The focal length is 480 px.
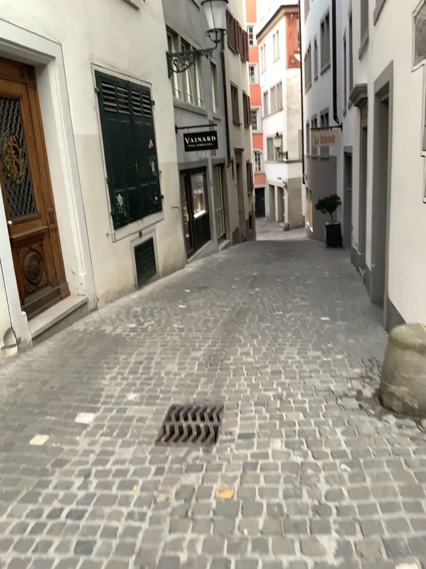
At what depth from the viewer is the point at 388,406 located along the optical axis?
285 cm

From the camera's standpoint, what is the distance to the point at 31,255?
4.98m

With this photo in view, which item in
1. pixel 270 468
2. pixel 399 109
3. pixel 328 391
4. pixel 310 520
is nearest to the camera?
pixel 310 520

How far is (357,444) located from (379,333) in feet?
6.46

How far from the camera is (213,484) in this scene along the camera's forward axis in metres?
2.37

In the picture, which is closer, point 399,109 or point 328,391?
point 328,391

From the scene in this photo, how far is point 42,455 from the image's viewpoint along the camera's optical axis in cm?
273

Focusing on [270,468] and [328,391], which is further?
[328,391]

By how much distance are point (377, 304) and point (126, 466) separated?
3242 mm

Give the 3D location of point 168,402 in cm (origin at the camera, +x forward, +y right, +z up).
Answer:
(333, -32, -83)

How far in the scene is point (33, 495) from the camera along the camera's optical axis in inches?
93.8

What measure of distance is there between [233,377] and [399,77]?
8.23 feet

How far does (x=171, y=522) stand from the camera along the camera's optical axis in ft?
7.01

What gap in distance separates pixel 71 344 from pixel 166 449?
2183 mm

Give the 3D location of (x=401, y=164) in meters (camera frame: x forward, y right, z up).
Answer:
(3.67, 1.44, 0.91)

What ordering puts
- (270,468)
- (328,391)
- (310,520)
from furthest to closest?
(328,391), (270,468), (310,520)

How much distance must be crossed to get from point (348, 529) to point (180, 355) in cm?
238

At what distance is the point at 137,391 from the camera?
3527 mm

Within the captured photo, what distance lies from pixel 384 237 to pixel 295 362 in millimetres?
1414

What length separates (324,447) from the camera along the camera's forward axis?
2588 mm

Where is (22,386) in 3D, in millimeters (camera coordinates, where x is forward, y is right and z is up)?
(3648, -1466, -793)

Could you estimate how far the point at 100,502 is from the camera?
2.31 meters
